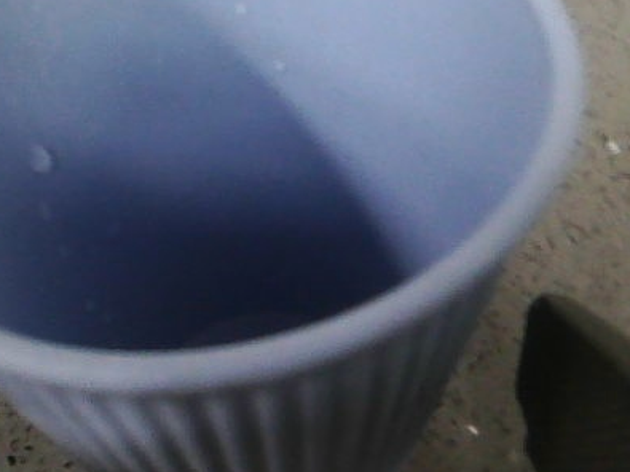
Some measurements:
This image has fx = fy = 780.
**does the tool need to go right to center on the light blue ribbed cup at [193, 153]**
No.

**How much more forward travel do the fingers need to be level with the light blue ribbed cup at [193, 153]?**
Around 3.3 centimeters forward.

